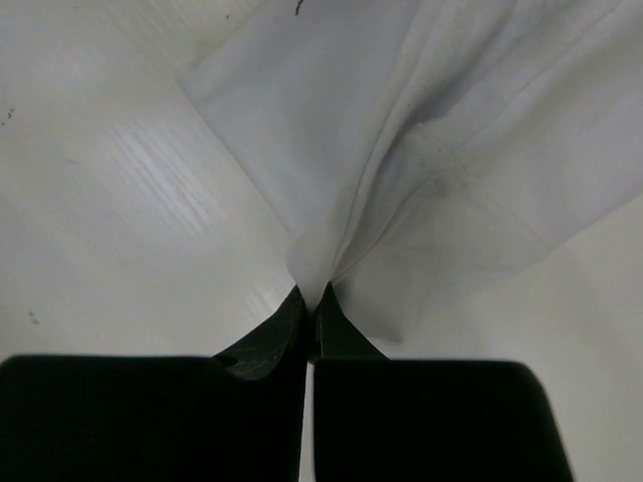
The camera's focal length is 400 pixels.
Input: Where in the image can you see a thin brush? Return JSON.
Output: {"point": null}
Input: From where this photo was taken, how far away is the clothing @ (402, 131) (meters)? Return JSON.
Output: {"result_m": 0.192}
